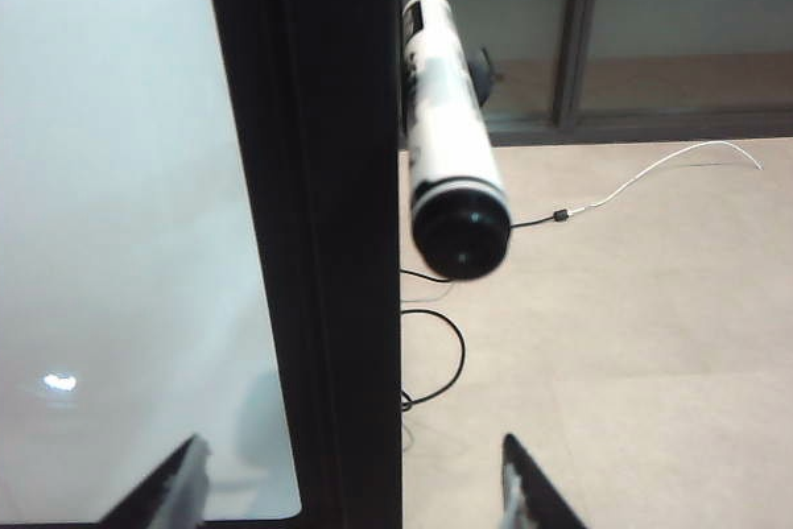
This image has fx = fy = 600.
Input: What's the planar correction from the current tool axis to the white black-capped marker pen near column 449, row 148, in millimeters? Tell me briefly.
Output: Go 14 mm to the right and 40 mm up.
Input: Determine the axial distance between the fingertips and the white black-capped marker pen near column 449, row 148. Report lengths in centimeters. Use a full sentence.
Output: The gripper's remaining advance to be level with the white black-capped marker pen near column 449, row 148 is 2.5 cm.
